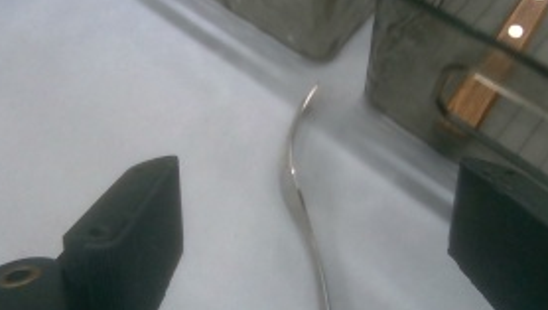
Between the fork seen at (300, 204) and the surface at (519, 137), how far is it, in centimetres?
10.0 cm.
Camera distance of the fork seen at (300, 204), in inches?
7.4 in.
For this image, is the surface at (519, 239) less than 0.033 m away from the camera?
No.
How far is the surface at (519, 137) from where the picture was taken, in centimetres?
18.5 cm.
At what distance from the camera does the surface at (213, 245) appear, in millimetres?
184 mm.
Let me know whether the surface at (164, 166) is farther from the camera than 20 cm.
No.
